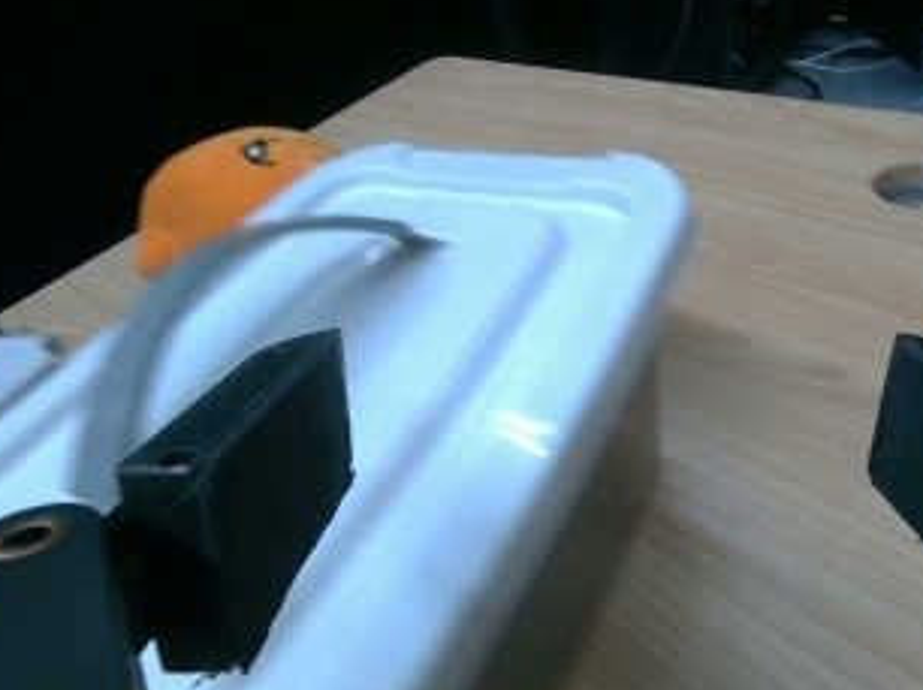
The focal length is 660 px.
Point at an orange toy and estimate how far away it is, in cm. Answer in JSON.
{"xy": [233, 170], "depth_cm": 40.4}
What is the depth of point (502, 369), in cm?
17.4
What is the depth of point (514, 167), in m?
0.237
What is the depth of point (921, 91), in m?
1.689
